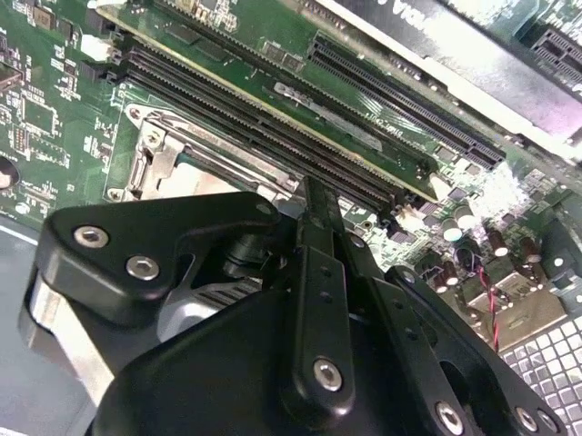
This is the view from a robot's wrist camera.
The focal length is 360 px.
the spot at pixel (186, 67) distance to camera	0.15 m.
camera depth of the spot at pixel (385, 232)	0.19 m.
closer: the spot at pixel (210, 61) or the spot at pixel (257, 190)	The spot at pixel (210, 61).
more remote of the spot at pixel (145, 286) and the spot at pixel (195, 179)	The spot at pixel (195, 179).
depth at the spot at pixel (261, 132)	0.17 m.
